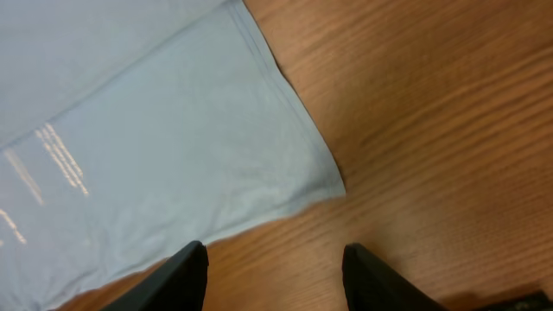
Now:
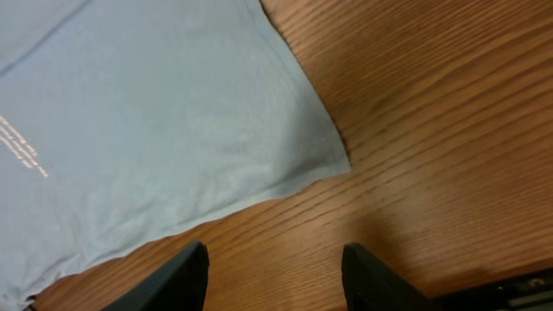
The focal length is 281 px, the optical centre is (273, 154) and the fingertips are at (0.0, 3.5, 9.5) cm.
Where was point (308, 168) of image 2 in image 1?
[309, 190]
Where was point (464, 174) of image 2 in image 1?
[442, 199]
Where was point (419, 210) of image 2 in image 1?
[407, 232]
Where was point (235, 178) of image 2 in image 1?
[247, 199]
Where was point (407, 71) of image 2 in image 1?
[389, 112]
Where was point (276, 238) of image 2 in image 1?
[281, 258]
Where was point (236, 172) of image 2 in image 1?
[248, 194]
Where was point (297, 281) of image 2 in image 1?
[300, 301]
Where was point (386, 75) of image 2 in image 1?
[372, 115]
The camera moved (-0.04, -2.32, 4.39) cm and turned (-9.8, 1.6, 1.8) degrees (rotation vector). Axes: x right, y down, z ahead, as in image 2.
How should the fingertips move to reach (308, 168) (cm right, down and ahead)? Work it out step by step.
Match in image 1: (309, 190)
Lens distortion: small
Without the rotation = (309, 190) rotated by (9.8, -1.6, -1.8) degrees = (301, 141)
Disparity in y = 141 - 168 = -27 px
Pixels from centre = 141 - 154 = -13 px
Depth = (focal length * move down - pixels from centre * move ahead) / disparity = (281 * (-2.32) - (-13) * 4.39) / (-27) = (-651.92 - (-57.07)) / (-27) = -594.85 / (-27) = 22.0 cm
Right of the camera = (x - centre x) * depth / focal length = (308 - 273) * 22.0 / 281 = 2.7 cm
Down from the camera = (y - centre y) * depth / focal length = (168 - 154) * 22.0 / 281 = 1.1 cm
Offset = (right, down, depth) - fingertips = (2.7, 1.1, 22.0) - (0.0, 3.5, 9.5) = (2.7, -2.4, 12.5) cm
Between the fingers? no
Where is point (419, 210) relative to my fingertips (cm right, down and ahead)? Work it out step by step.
Match in image 1: (407, 232)
Lens distortion: small
Without the rotation = (407, 232) rotated by (9.8, -1.6, -1.8) degrees = (395, 178)
Disparity in y = 178 - 210 = -32 px
Pixels from centre = 178 - 154 = 24 px
Depth = (focal length * move down - pixels from centre * move ahead) / disparity = (281 * (-2.32) - 24 * 4.39) / (-32) = (-651.92 - 105.36) / (-32) = -757.28 / (-32) = 23.7 cm
Right of the camera = (x - centre x) * depth / focal length = (419 - 273) * 23.7 / 281 = 12.3 cm
Down from the camera = (y - centre y) * depth / focal length = (210 - 154) * 23.7 / 281 = 4.7 cm
Offset = (right, down, depth) - fingertips = (12.3, 4.7, 23.7) - (0.0, 3.5, 9.5) = (12.3, 1.2, 14.2) cm
Between the fingers? no
